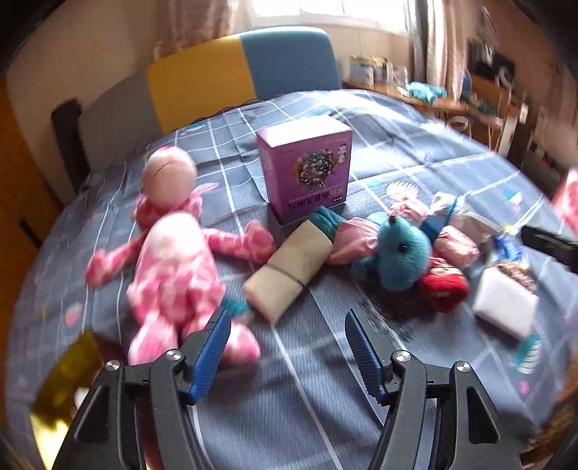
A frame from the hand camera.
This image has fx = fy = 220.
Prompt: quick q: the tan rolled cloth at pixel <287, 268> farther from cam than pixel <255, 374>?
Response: yes

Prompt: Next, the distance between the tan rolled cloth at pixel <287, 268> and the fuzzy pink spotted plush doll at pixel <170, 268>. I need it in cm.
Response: approximately 11.0 cm

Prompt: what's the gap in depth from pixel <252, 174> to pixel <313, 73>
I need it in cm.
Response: approximately 26.7 cm

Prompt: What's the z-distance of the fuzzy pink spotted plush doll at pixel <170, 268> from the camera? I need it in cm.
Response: approximately 16.8 cm

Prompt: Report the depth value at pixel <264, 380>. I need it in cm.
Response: approximately 17.4 cm

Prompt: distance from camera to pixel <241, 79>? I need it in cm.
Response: approximately 61.7 cm

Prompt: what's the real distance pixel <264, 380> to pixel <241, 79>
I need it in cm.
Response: approximately 88.0 cm

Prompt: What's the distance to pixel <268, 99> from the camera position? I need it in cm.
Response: approximately 64.4 cm

